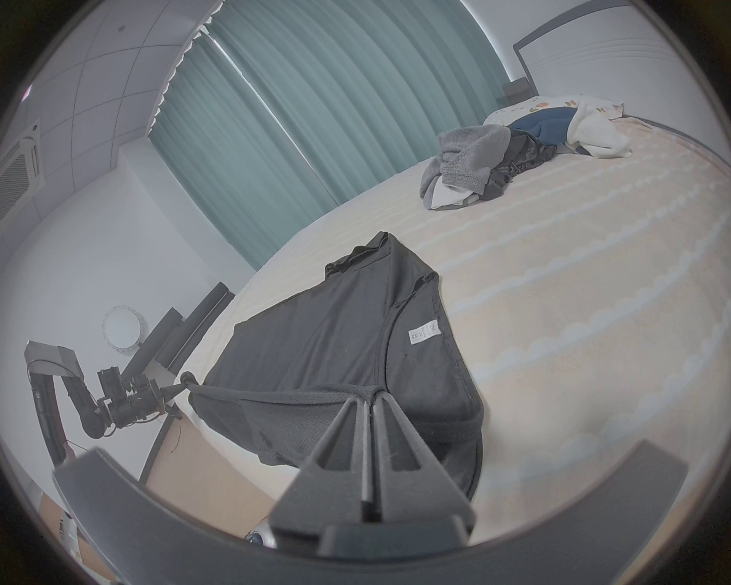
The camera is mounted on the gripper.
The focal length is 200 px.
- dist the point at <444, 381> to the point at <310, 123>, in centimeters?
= 187.4
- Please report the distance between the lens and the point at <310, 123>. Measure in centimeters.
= 125.2
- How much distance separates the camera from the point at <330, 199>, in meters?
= 1.698
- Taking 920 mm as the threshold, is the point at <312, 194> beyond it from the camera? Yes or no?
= yes
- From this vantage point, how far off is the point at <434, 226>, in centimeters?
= 34.3
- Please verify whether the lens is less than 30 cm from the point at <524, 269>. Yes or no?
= yes
